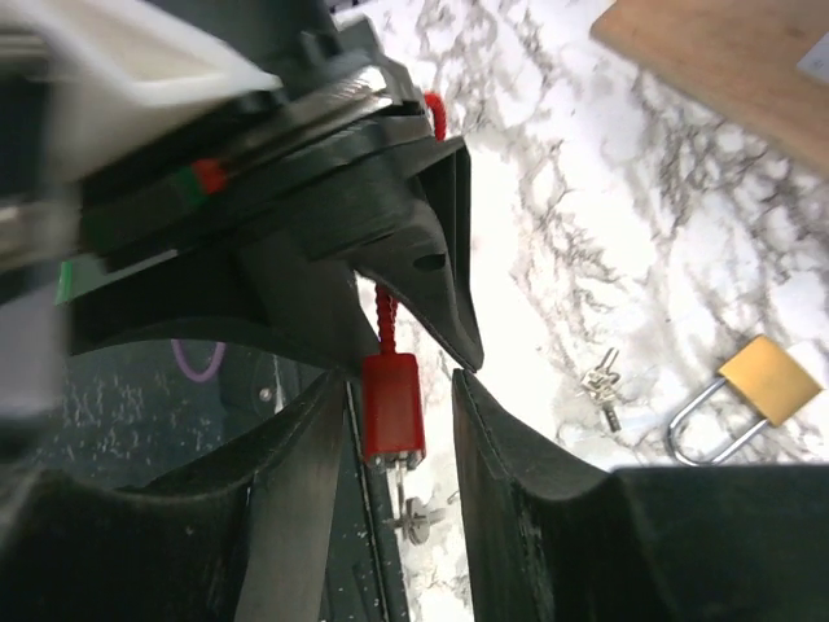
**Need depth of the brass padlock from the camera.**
14.9 in

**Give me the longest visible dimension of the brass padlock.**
4.5 in

